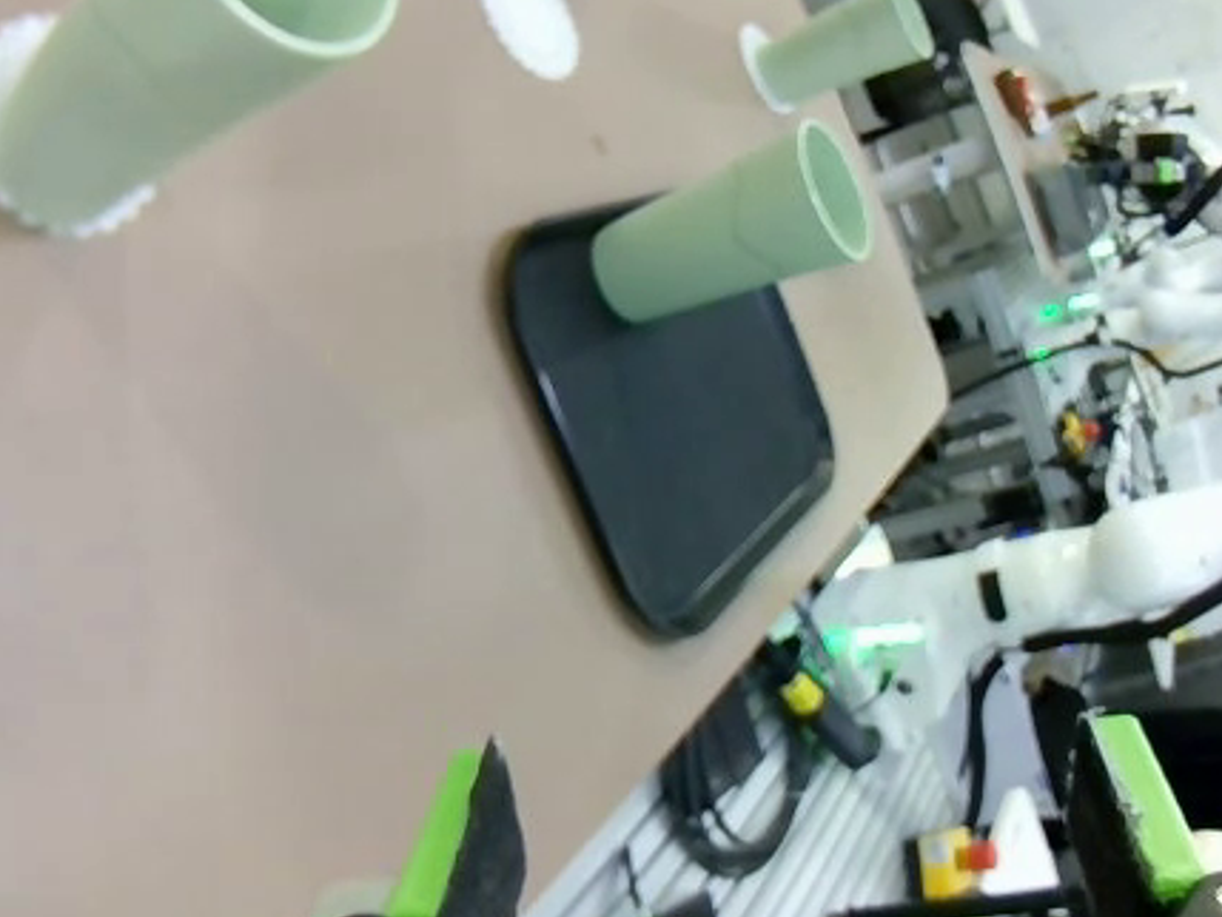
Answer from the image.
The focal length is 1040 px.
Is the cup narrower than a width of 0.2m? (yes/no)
yes

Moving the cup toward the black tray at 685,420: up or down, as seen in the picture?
down

